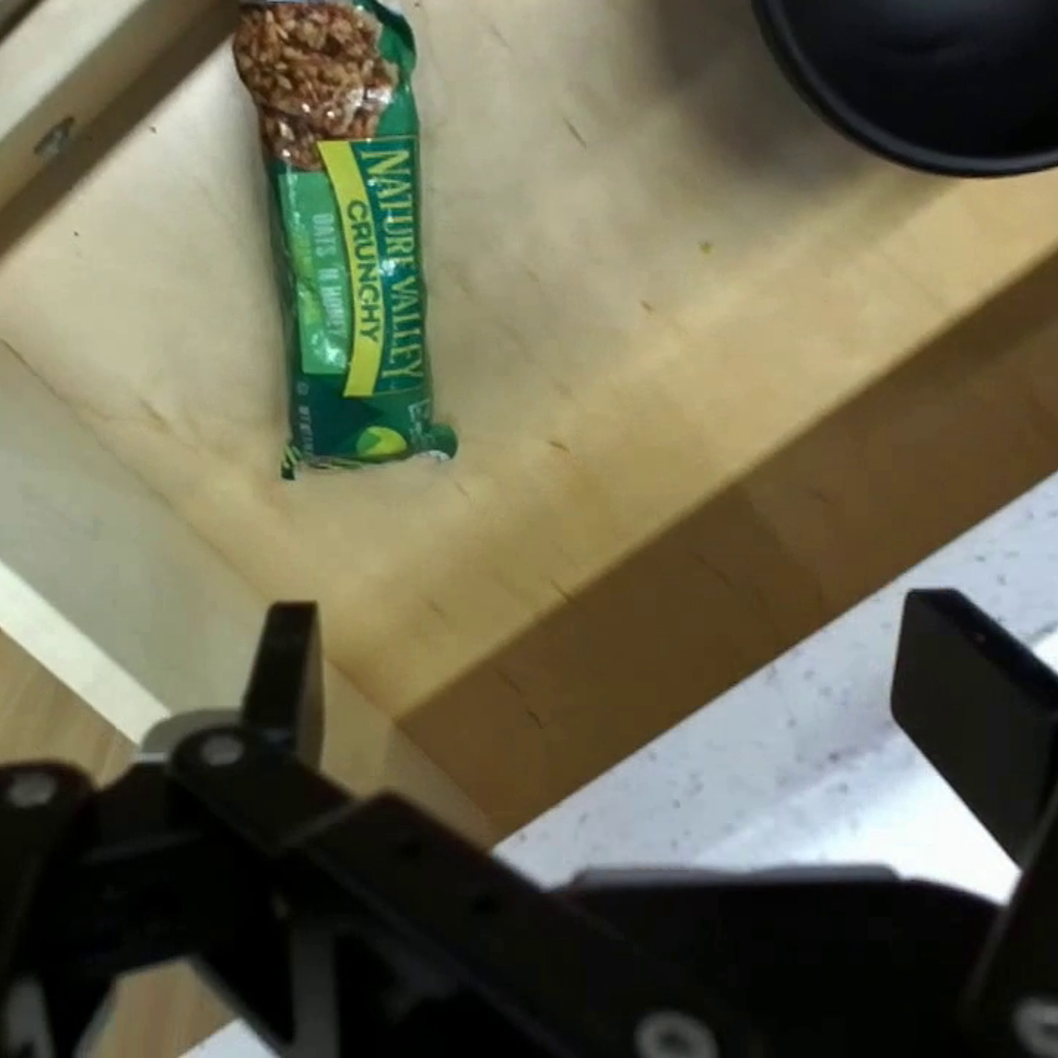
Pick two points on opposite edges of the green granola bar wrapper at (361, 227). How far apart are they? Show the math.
Physical span ≈ 3.8 cm
Edges: (272, 238), (418, 221)
Apparent span = √((418 - 272)² + (238 - 221)²) = 147 px
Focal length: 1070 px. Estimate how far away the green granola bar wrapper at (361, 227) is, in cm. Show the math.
Distance from the camera = focal length · physical span / apparent span = 1070 · 3.8 / 147 = 27.7 cm
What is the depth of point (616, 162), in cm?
29.4
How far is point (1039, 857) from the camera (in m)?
0.09
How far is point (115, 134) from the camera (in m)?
0.29
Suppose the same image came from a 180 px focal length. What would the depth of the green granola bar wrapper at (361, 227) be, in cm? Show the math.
Distance from the camera = focal length · physical span / apparent span = 180 · 3.8 / 147 = 4.7 cm
